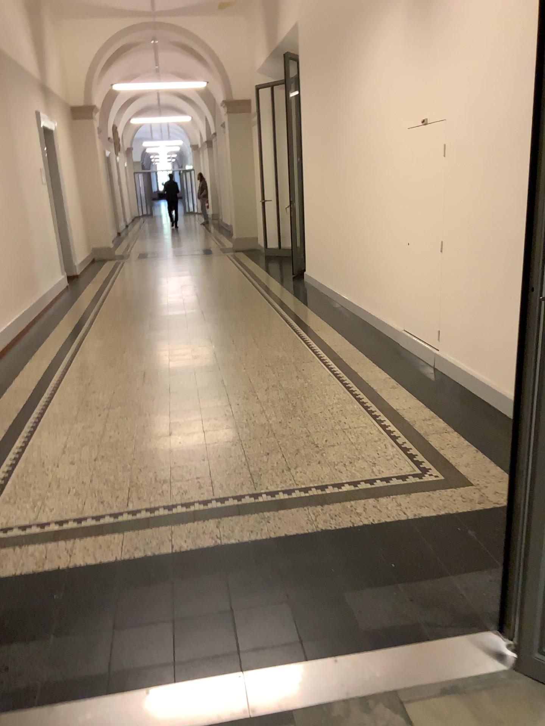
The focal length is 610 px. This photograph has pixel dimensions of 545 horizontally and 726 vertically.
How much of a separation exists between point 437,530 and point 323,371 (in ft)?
7.27

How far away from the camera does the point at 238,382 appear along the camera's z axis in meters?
4.47

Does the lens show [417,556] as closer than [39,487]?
Yes

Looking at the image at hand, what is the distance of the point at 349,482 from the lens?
293 cm

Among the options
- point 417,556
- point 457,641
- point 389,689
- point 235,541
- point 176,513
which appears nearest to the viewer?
point 389,689

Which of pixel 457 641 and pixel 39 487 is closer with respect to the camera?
pixel 457 641

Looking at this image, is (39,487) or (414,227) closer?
(39,487)

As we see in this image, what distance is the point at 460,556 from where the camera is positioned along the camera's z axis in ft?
7.59

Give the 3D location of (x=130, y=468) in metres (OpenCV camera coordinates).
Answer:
(-0.76, 0.57, 3.20)

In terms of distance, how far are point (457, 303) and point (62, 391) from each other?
2.90 metres

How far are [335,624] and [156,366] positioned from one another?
10.8ft

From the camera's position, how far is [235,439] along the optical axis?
11.5ft

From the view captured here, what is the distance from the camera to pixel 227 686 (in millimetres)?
1768

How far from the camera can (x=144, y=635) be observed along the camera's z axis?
1.99 metres

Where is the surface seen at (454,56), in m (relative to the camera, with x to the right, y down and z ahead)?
(1.14, -1.92, 3.82)

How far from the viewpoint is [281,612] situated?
2068mm

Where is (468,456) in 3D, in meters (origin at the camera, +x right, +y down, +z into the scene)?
(1.00, 0.49, 3.12)

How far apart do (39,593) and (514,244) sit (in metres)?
3.00

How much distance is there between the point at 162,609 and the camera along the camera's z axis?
6.92 ft

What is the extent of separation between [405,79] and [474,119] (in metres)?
1.14

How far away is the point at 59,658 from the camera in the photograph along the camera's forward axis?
1.92 metres

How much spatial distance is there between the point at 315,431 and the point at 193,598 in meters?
1.56

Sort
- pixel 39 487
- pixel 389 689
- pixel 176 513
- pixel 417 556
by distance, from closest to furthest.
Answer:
pixel 389 689 → pixel 417 556 → pixel 176 513 → pixel 39 487
